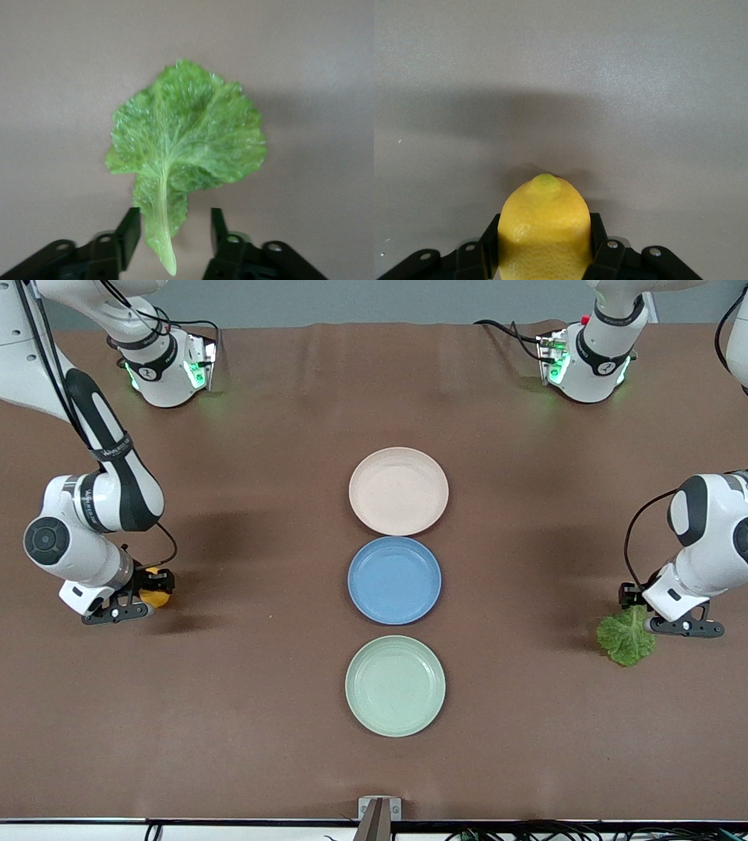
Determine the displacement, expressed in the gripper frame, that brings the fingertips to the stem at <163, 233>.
Your fingertips get to the stem at <163, 233> if you move the hand 0.012 meters left, 0.018 meters down and 0.028 meters forward.
